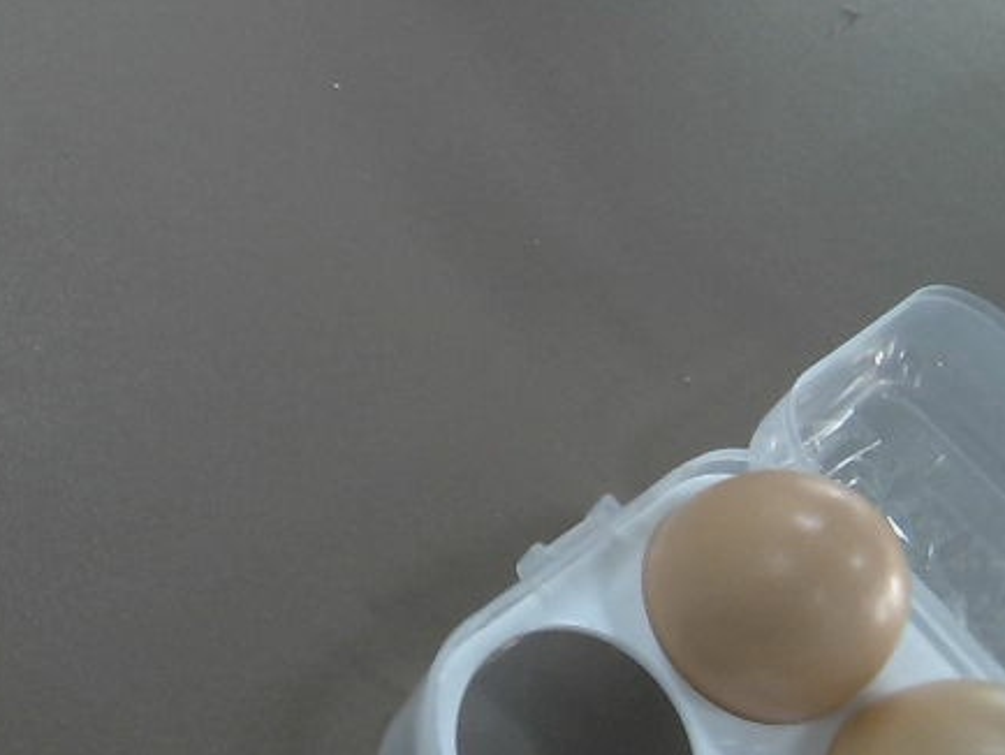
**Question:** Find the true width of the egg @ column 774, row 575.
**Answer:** 40mm

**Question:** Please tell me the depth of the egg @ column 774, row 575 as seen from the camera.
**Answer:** 167mm

